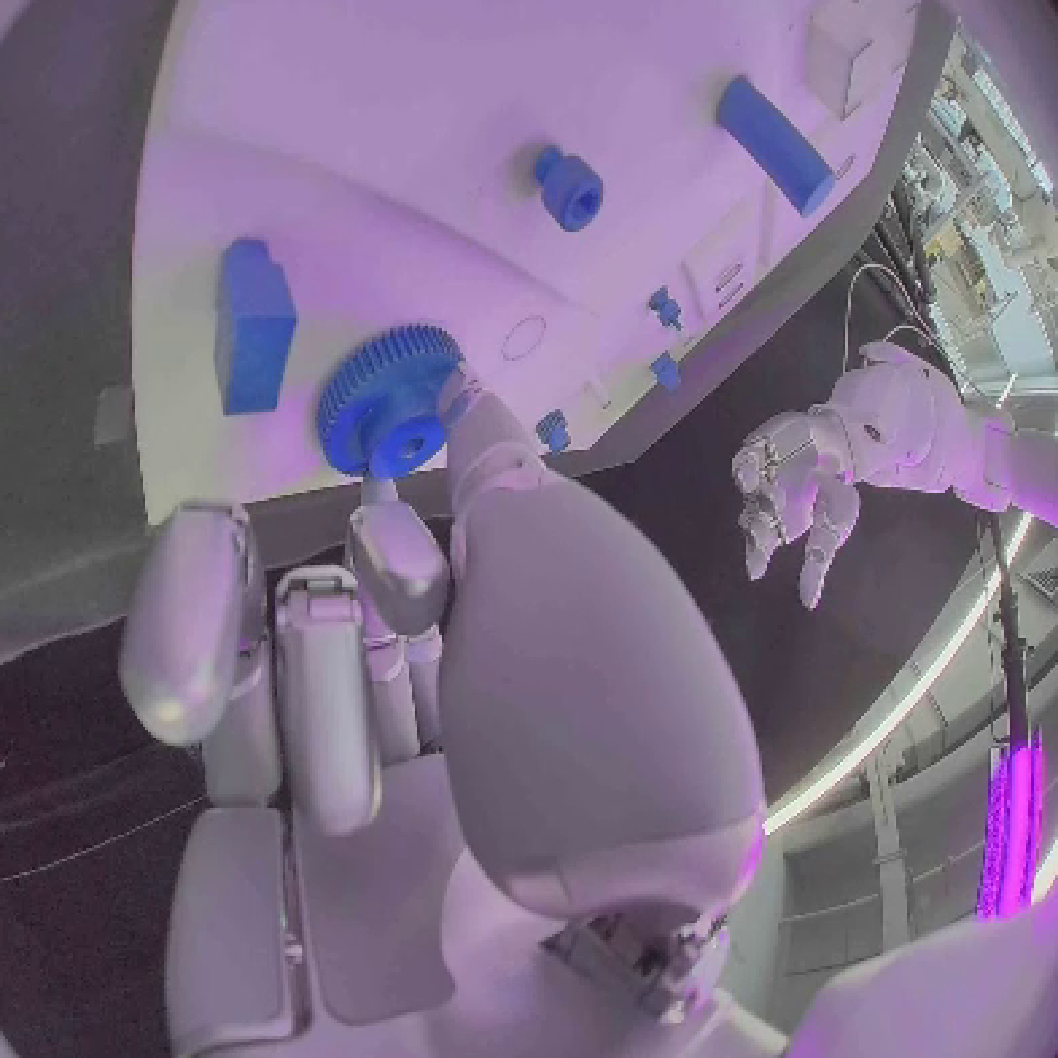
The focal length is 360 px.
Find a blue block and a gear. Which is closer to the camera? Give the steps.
Blue block: pixel (257, 324), depth ≈ 5.2 cm
Gear: pixel (386, 405), depth ≈ 11.3 cm
Comparison: 5.2 < 11.3
Closer to the camera: blue block
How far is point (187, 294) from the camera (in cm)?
5.8
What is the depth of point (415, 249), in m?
0.086
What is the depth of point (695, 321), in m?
0.250
